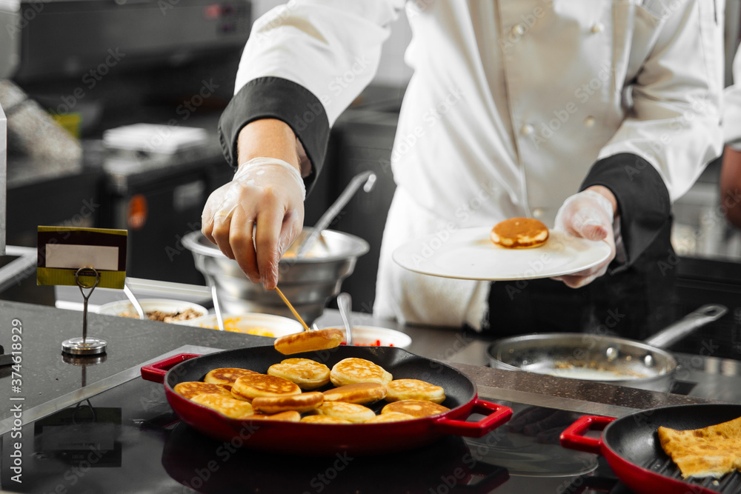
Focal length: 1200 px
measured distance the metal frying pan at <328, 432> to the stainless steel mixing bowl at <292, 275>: 0.59 m
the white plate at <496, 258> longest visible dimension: 0.26 m
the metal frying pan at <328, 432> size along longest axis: 0.35 m
